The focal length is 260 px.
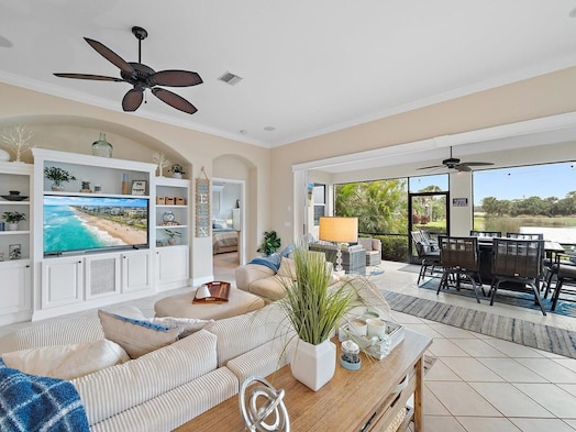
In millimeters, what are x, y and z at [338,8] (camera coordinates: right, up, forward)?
(377, 1641, 2106)

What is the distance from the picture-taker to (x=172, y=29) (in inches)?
85.9

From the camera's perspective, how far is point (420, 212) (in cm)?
753

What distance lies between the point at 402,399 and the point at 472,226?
653 centimetres

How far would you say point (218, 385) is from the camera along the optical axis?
1.05 meters

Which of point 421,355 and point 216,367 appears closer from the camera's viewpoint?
point 216,367

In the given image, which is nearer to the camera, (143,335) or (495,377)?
(143,335)

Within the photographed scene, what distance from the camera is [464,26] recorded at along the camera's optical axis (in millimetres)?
2394

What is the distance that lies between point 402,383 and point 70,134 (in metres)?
4.91

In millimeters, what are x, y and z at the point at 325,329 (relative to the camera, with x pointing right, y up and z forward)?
(156, -494, 1157)

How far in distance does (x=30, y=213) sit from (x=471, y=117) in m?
5.76

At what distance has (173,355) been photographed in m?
1.05

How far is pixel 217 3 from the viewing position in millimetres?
1972

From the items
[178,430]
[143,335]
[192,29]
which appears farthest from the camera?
[192,29]

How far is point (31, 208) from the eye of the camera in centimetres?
299

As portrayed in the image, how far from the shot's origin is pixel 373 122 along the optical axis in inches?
172

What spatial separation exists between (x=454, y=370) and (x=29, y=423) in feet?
9.66

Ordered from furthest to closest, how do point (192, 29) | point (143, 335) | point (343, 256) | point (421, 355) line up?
point (343, 256), point (192, 29), point (421, 355), point (143, 335)

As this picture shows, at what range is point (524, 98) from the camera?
3.21 m

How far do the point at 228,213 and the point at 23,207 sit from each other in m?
6.22

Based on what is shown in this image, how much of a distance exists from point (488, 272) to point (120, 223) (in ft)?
20.0

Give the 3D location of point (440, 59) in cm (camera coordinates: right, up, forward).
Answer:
(156, 163, 289)

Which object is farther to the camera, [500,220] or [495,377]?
[500,220]
